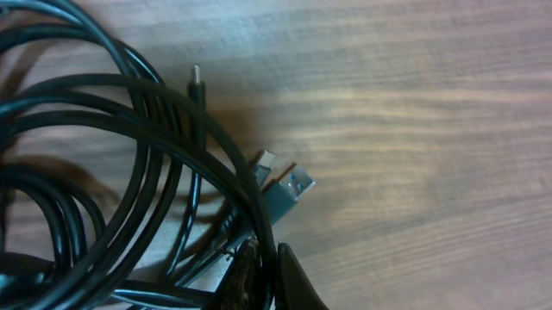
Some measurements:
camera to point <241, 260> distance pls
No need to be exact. 75 mm
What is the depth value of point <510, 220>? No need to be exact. 179 mm
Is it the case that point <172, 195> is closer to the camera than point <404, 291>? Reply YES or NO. YES
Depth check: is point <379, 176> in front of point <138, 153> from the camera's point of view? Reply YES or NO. NO
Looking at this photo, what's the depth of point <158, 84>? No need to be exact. 110 mm
